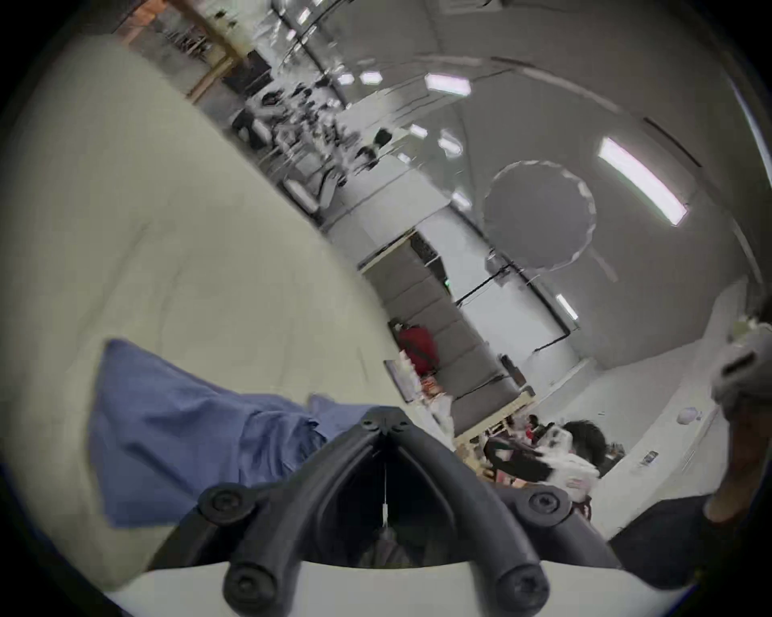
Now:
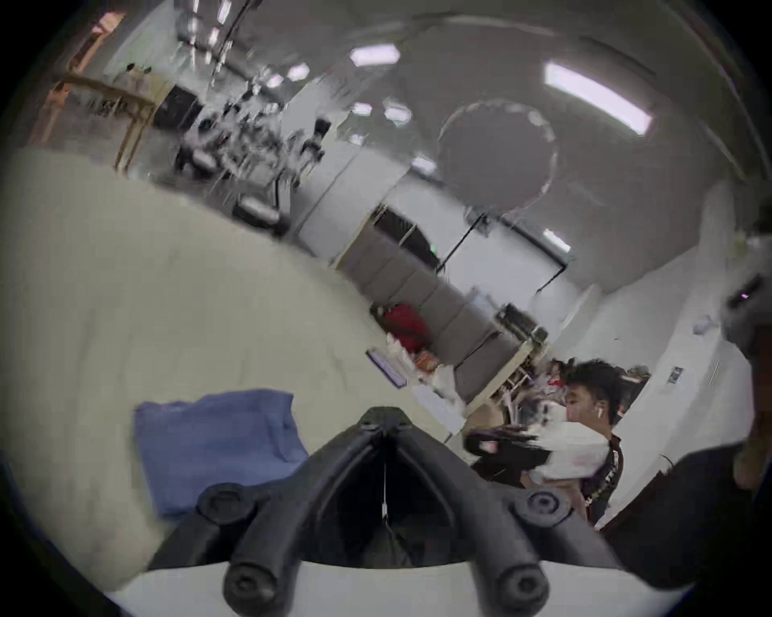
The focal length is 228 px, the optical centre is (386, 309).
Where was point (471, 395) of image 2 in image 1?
[459, 430]
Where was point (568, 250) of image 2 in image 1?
[575, 318]
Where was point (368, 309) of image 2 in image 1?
[387, 322]
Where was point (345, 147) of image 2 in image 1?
[395, 163]
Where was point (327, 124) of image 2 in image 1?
[388, 136]
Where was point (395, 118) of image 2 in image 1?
[447, 149]
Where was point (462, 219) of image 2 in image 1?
[484, 263]
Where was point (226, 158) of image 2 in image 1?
[279, 136]
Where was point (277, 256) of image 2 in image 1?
[320, 245]
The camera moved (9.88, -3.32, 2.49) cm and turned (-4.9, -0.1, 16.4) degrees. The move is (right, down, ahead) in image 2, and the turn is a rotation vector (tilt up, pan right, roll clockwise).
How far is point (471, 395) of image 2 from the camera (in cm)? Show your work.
Same point in image 1: (459, 430)
Lens distortion: too large to triangulate
Estimated depth ≈ 92.7 cm
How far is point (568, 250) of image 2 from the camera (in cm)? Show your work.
Same point in image 1: (575, 318)
Lens distortion: too large to triangulate
Estimated depth ≈ 542.0 cm
